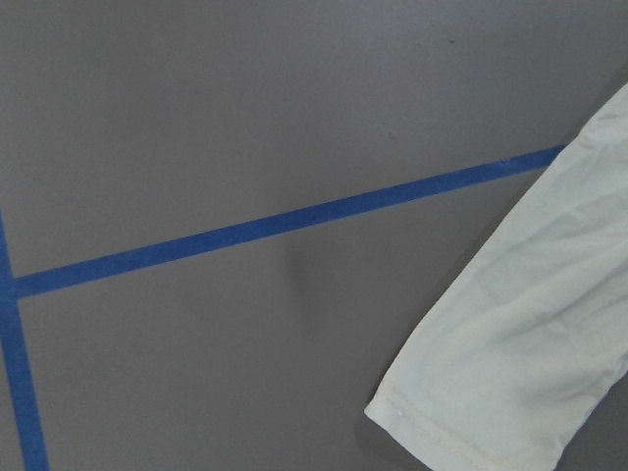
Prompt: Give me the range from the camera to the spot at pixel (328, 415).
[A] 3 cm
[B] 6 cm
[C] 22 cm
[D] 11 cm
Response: C

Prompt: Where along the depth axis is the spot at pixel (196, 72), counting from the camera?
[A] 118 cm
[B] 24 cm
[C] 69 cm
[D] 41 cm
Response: B

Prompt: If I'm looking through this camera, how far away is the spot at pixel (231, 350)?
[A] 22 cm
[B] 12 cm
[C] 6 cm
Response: A

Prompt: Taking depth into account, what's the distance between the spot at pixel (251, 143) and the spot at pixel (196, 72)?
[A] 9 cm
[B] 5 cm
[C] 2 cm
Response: B

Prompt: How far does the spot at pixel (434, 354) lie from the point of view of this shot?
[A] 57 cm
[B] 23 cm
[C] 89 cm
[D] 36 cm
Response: B

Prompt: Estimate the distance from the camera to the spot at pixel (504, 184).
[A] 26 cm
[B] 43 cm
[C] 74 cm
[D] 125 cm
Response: A

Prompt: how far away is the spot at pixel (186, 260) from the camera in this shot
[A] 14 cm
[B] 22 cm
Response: B

